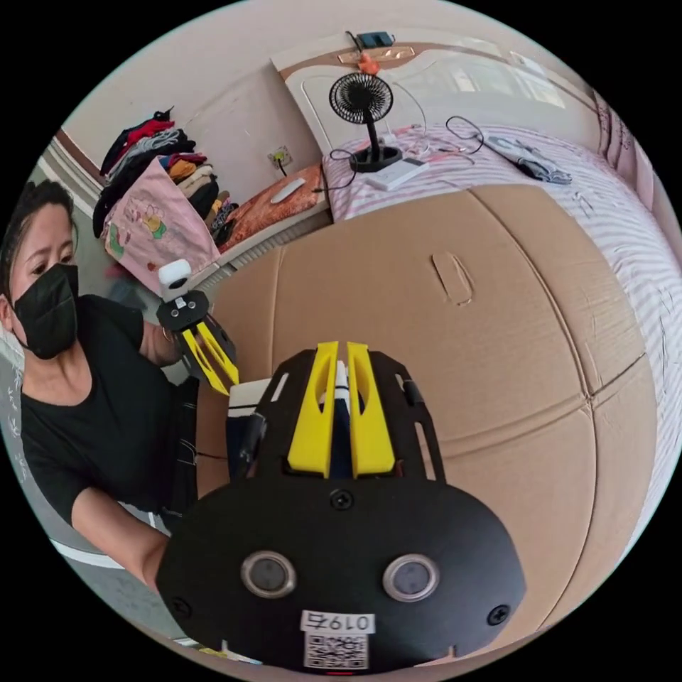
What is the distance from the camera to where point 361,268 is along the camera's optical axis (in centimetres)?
40.0

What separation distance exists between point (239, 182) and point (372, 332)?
158.5 centimetres

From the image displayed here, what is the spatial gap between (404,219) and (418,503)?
52.9 centimetres

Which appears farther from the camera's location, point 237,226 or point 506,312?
point 237,226

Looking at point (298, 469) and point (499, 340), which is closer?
point (298, 469)

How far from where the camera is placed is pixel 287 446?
6.4 centimetres

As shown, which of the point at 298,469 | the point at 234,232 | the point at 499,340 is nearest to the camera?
the point at 298,469

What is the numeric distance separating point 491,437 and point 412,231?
1.400 feet

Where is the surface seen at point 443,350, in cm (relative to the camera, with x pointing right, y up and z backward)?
(15.4, -0.7, -27.8)

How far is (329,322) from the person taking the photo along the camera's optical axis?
374mm

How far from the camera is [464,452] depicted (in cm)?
21.4

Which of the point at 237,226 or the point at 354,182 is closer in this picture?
the point at 354,182

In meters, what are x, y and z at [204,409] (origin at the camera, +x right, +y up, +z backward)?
(-0.349, -0.163, -0.423)

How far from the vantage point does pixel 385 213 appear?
0.446 metres

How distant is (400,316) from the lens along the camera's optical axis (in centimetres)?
32.7

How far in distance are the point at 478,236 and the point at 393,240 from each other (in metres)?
0.190

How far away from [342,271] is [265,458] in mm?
408

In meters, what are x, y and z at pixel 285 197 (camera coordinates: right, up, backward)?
(-0.271, 0.712, -0.782)

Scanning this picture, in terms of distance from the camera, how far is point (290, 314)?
1.385 ft

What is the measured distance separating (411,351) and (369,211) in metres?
0.422

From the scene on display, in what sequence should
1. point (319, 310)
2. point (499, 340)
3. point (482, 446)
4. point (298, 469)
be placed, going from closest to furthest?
1. point (298, 469)
2. point (482, 446)
3. point (499, 340)
4. point (319, 310)

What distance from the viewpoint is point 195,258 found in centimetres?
91.5

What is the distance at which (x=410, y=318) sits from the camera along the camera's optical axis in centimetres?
31.9
